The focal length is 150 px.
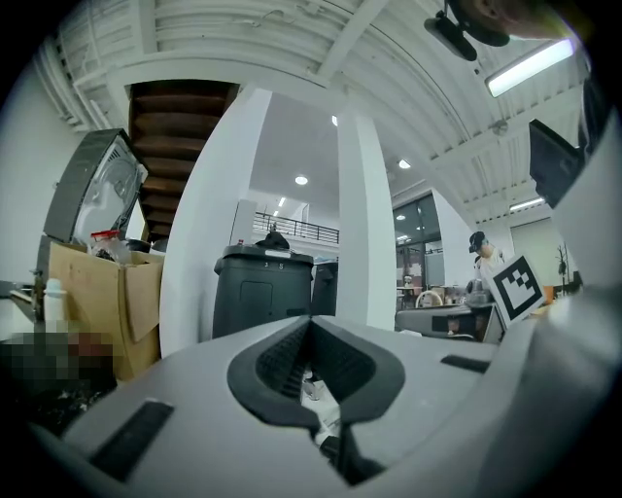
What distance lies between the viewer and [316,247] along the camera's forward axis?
6.676 meters

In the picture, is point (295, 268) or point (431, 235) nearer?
point (295, 268)

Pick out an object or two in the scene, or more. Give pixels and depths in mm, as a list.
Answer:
- tall dark bin (259, 293): 684 mm

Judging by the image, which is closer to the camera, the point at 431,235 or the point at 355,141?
the point at 355,141

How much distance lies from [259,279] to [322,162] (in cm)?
553.8

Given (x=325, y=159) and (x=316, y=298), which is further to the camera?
(x=325, y=159)

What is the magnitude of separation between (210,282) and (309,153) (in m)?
5.220

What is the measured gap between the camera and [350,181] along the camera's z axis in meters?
0.821

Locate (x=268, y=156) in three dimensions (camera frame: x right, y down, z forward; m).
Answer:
(-1.536, -3.333, 4.781)

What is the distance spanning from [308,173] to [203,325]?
5.982 meters

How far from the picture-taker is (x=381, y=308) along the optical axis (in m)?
0.595

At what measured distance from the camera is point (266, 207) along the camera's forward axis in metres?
6.715

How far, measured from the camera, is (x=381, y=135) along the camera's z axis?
4.031 ft

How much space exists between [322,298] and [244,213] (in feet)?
5.038

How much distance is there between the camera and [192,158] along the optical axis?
125.0cm

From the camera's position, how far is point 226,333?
0.584 metres

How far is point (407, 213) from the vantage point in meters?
6.221

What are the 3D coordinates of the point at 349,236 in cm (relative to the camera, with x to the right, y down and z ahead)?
(20.7, -5.3, 76.7)
